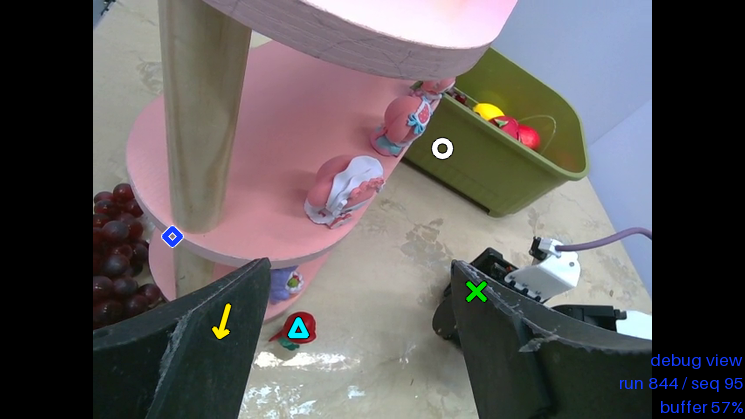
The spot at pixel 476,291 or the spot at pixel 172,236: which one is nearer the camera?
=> the spot at pixel 476,291
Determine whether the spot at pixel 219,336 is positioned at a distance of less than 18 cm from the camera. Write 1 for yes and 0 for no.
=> 1
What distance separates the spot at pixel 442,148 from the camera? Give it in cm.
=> 56.8 cm
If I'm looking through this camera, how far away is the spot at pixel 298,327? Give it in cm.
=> 35.1 cm
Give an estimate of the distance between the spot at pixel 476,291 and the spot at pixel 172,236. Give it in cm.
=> 19.0 cm
